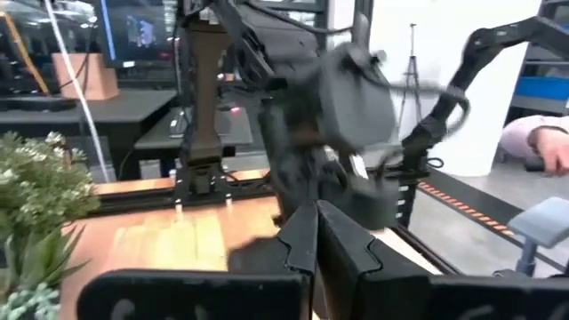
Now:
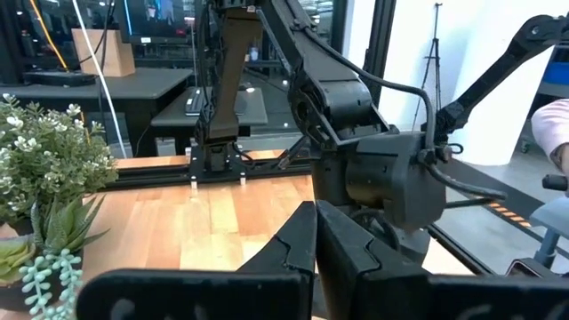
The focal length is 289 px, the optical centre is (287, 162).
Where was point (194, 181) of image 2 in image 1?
[178, 205]
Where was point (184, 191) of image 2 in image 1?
[169, 215]
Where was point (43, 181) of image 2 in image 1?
[19, 214]
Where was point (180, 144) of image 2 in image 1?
[164, 166]
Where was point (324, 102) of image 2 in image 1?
moved
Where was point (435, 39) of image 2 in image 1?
[412, 56]
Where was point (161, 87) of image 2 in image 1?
[144, 109]
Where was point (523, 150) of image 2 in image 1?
[501, 160]
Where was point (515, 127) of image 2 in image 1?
[492, 138]
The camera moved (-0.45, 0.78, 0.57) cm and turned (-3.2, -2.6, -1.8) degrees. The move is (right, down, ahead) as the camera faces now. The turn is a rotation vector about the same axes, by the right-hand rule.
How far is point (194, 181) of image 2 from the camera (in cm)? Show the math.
Same point in image 1: (178, 205)
Lens distortion: small
Without the rotation = (178, 205) rotated by (3.2, 2.6, 1.8) degrees = (192, 185)
Shift in y = 185 − 181 = 4 px, too small to triangulate
Depth by eye ≈ 62.2 cm
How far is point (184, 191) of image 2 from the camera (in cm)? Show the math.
Same point in image 1: (169, 215)
Lens distortion: small
Without the rotation = (169, 215) rotated by (3.2, 2.6, 1.8) degrees = (184, 194)
Shift in y = 194 − 191 = 3 px, too small to triangulate
Depth by eye ≈ 60.9 cm
